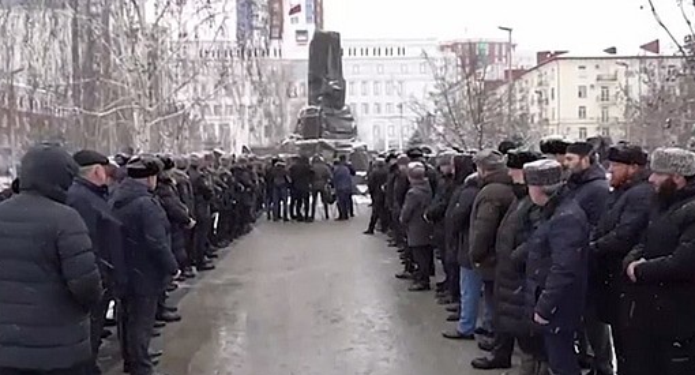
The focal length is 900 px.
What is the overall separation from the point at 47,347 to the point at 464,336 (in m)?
4.81

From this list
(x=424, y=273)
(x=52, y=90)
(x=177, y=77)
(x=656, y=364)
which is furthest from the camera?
(x=177, y=77)

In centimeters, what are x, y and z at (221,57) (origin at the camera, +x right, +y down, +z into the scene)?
(-492, -506, 3533)

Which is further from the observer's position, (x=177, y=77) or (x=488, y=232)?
(x=177, y=77)

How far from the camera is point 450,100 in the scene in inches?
1686

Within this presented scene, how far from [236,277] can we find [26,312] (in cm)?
812

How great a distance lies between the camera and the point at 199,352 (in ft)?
28.6

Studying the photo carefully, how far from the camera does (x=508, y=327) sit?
7151mm

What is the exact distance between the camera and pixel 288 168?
70.1 feet

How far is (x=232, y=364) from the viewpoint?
8147 mm

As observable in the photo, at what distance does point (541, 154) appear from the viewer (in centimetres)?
798

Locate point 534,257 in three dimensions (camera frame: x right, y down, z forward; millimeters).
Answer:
(1331, 494, 6414)

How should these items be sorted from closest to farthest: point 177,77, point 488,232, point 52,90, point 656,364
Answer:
point 656,364
point 488,232
point 52,90
point 177,77

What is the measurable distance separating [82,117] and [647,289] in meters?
24.4

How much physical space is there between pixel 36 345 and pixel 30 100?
22.1 meters

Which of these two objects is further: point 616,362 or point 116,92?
point 116,92

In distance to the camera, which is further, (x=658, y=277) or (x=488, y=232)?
(x=488, y=232)

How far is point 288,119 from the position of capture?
66.9 metres

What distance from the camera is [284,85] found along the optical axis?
6707cm

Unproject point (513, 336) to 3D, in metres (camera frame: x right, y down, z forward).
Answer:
(1.36, 1.22, 7.43)

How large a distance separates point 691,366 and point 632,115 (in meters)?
42.4

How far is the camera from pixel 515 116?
4839cm

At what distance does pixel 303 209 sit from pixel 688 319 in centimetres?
1705
